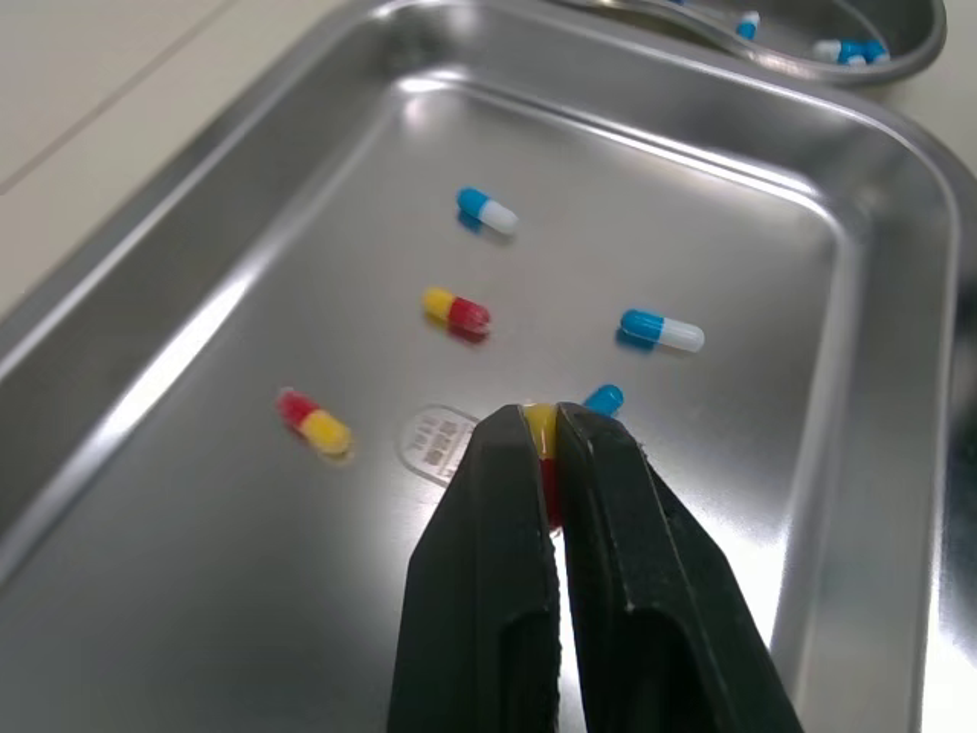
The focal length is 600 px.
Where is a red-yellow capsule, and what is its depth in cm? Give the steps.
Position in the image: (303, 416)
Edge pixels: (279, 398), (347, 450)
Apparent span = sqrt((347 - 279)**2 + (450 - 398)**2) = 86 px
Actual span ~ 2.1 cm
Distance from the camera = focal length * actual span / apparent span = 600 * 2.1 / 86 = 14.7 cm
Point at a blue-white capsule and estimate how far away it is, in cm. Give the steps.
Position in the image: (657, 329)
Edge pixels: (622, 320), (703, 343)
Apparent span = sqrt((703 - 622)**2 + (343 - 320)**2) = 84 px
Actual span ~ 2.4 cm
Distance from the camera = focal length * actual span / apparent span = 600 * 2.4 / 84 = 17.1 cm
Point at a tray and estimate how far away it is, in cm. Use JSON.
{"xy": [202, 573], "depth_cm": 13.4}
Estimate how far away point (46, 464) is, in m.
0.143
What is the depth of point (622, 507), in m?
0.068
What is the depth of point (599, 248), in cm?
18.4
